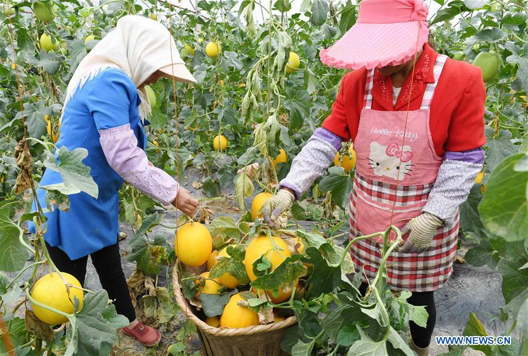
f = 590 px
The camera sees the purple floral sleeve seen at (x=136, y=165) at a depth of 1.99 metres.
The range from the camera to the gardening glove seen at (x=420, y=233) is 1.86 metres.
At its longest, the purple floral sleeve seen at (x=136, y=165) measures roughly 0.34 metres.
The width across the brown shoe works out to 0.08 metres.
The brown shoe lies at roughly 2.47 metres from the camera.
The span of the gardening glove seen at (x=420, y=233) from edge to edge is 0.10 metres.
